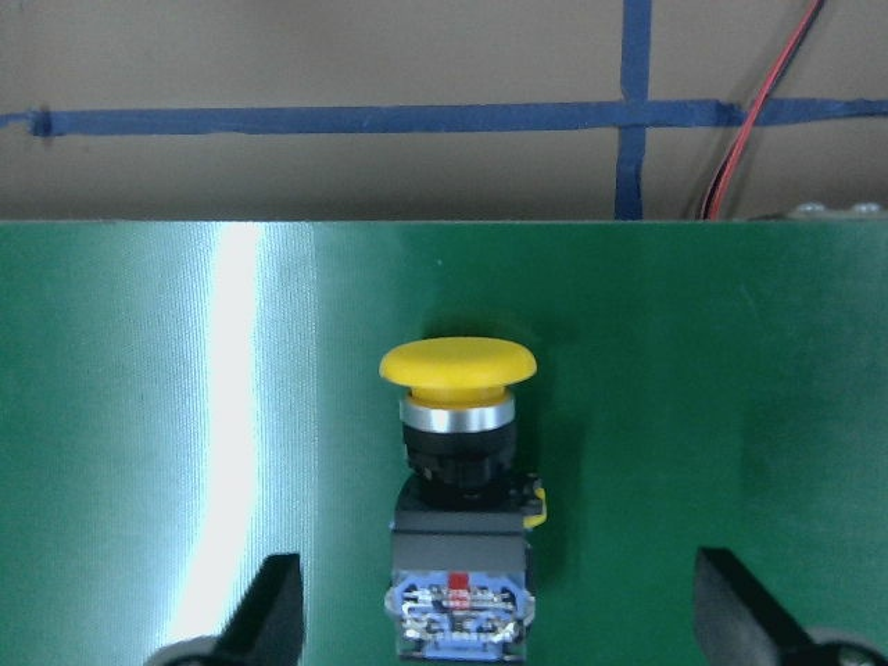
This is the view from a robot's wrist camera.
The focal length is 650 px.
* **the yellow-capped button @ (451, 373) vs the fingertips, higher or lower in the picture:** higher
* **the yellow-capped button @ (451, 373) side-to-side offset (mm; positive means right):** -11
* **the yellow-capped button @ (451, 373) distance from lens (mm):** 161
